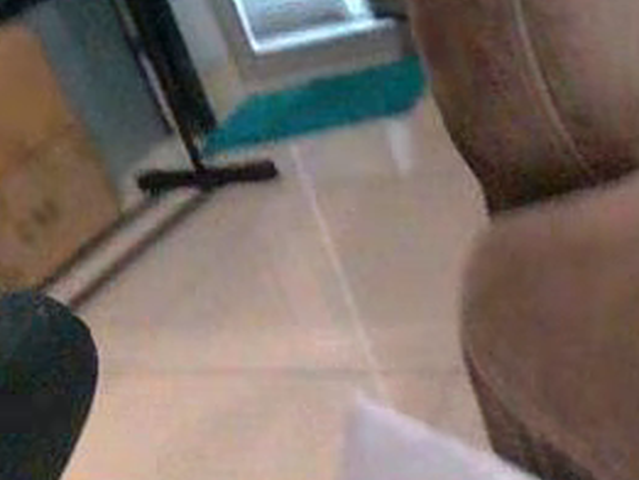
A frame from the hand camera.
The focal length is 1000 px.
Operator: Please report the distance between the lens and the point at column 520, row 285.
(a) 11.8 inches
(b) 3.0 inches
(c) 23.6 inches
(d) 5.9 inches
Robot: (c) 23.6 inches
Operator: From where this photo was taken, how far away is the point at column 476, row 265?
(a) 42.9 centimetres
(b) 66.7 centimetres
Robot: (b) 66.7 centimetres
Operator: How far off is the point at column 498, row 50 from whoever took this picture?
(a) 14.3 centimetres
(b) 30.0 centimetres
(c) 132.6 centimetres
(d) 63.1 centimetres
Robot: (d) 63.1 centimetres
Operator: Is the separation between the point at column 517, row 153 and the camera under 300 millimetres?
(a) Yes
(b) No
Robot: (b) No
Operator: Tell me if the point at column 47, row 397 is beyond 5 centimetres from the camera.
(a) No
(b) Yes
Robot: (b) Yes
